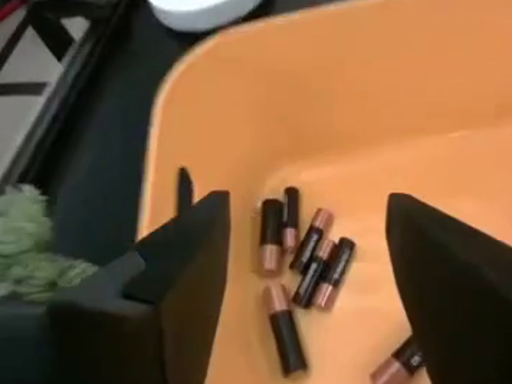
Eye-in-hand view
- in-hand camera vertical offset from the gripper axis to the black-and-copper battery at x=317, y=266: down 12 centimetres
- Camera frame vertical offset sign from the gripper's centerline for the black copper-tipped battery at x=320, y=223: down
- gripper advance to level with the bin at x=502, y=89: 20 centimetres
